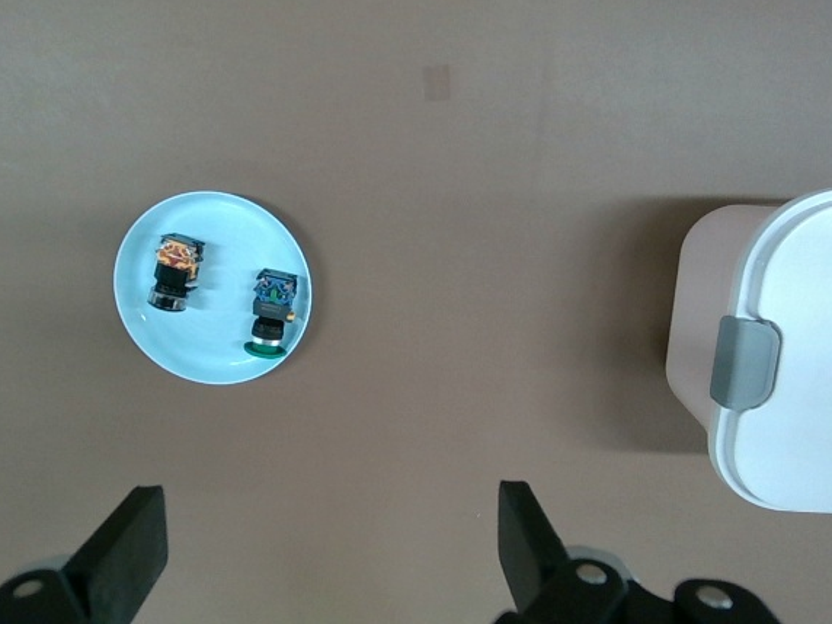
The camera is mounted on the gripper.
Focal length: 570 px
end effector tip to the light blue plate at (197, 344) distance: 16.5 in
